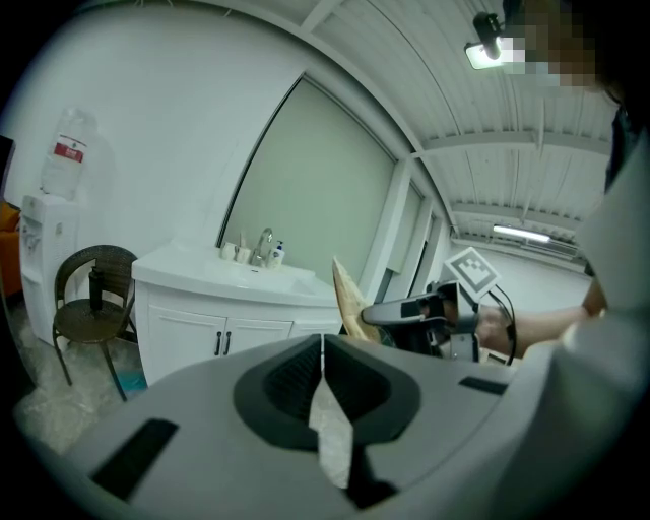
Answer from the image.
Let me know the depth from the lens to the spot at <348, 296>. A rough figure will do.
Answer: About 0.2 metres.
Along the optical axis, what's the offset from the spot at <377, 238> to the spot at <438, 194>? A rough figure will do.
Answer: About 0.6 metres.
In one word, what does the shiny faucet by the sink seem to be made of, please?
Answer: Metal
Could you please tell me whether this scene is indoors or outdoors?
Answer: Indoors, in a white-walled room
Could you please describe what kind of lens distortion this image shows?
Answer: Wide fisheye distortion with dark corners
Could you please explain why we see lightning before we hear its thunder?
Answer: Light travels much faster through air than sound does.
